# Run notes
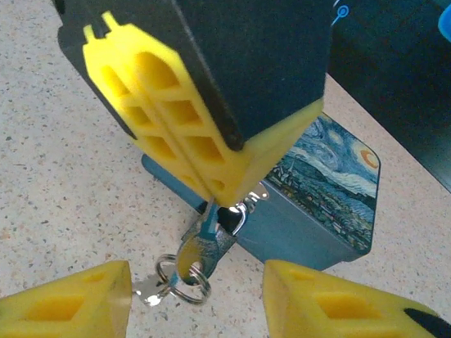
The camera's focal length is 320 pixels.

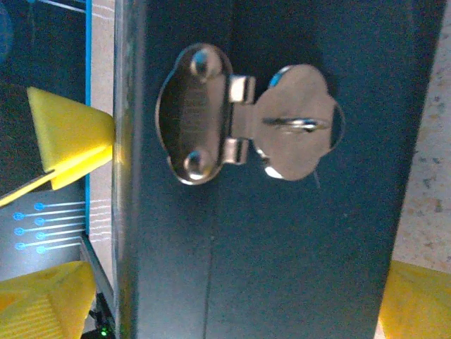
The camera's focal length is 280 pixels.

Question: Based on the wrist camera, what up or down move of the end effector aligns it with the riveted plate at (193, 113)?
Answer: up 5.7 centimetres

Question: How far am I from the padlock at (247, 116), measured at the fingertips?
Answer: ~5.7 centimetres

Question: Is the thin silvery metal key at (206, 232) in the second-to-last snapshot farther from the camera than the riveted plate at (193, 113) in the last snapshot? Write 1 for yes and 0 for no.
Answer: 1

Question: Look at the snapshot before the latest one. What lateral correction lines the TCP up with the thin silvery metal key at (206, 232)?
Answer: right 0.3 centimetres

